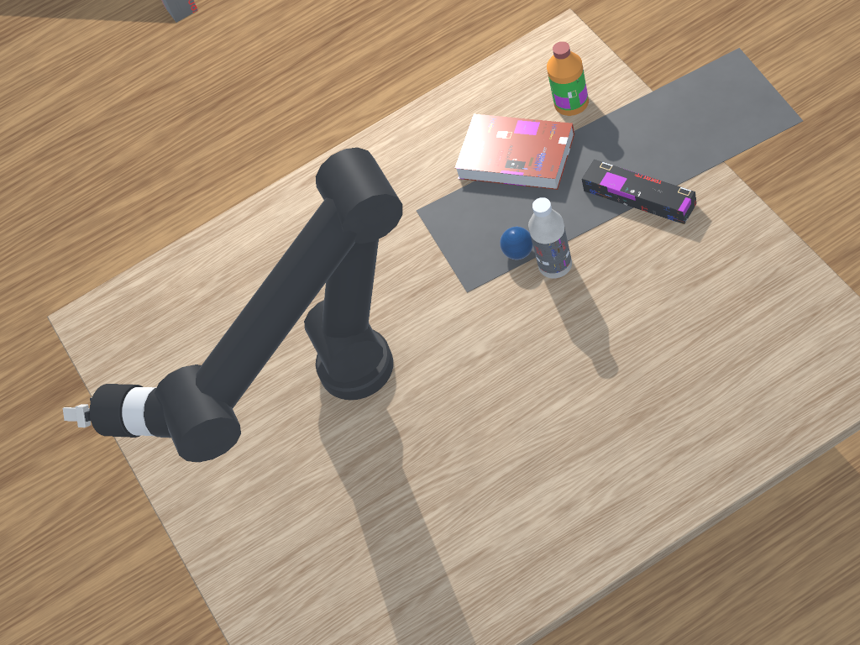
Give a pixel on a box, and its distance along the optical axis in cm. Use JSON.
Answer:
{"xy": [639, 191], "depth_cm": 271.7}

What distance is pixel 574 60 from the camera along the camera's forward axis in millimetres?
2803

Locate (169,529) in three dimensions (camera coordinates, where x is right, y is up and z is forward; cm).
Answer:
(-42.2, -33.5, 257.7)

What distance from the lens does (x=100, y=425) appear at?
2378 millimetres

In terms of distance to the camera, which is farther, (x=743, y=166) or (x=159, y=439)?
(x=743, y=166)

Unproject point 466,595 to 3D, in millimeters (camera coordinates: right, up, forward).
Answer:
(55, -412, 2409)

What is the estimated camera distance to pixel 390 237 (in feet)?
9.25

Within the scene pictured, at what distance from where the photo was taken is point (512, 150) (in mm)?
2828

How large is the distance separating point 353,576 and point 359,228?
547mm

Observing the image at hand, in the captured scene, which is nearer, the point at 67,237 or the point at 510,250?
the point at 510,250

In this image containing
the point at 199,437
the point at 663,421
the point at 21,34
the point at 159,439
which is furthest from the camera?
the point at 21,34

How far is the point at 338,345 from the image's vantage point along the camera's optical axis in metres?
2.54

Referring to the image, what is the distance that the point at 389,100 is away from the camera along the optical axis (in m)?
3.97

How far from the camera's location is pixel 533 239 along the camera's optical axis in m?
2.63

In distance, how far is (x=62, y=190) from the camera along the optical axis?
401.9 cm

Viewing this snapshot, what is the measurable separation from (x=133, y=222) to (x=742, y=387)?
1890 mm

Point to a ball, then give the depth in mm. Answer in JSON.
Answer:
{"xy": [516, 243], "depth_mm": 2690}

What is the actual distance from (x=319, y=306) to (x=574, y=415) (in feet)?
1.47

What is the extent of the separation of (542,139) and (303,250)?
673 millimetres
